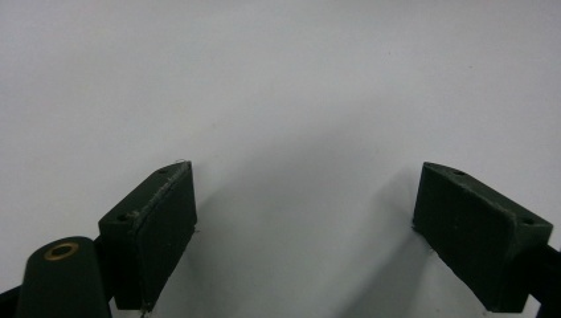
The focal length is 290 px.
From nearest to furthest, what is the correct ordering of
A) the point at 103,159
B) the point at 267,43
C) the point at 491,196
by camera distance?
the point at 491,196, the point at 103,159, the point at 267,43

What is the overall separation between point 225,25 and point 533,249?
15.6 centimetres

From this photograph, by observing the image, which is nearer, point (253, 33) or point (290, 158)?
point (290, 158)

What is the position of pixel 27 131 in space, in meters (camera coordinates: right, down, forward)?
(-0.112, -0.012, 0.126)

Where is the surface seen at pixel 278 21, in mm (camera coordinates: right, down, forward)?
(0, -75, 157)

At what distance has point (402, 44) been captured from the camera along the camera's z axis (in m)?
0.149

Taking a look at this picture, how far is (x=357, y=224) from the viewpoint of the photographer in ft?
0.352

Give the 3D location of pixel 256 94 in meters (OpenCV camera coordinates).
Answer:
(-0.011, -0.030, 0.135)

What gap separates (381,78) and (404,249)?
0.080 meters

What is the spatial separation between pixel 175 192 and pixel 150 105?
0.232 ft

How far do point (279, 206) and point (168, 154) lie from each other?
5.2cm

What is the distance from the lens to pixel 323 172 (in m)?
0.117

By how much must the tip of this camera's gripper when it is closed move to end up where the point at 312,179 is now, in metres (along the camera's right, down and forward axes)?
(0.003, 0.002, 0.003)

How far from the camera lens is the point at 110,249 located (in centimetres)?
6.1

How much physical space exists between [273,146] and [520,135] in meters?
0.108

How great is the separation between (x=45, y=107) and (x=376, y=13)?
175 mm

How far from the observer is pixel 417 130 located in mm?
125

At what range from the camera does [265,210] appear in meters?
0.110

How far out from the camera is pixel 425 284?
0.087 metres

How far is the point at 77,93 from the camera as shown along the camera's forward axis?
0.135 m

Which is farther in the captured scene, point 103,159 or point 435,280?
point 103,159

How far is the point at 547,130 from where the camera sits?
125mm

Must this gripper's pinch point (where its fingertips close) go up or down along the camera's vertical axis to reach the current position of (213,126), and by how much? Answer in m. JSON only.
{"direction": "up", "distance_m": 0.021}

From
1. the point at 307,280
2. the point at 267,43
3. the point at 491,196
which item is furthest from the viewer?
the point at 267,43

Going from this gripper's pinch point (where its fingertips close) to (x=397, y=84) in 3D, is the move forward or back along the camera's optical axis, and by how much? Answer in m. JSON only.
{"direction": "forward", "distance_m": 0.025}

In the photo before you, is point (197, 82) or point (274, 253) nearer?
point (274, 253)

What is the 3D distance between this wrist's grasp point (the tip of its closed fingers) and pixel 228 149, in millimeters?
35
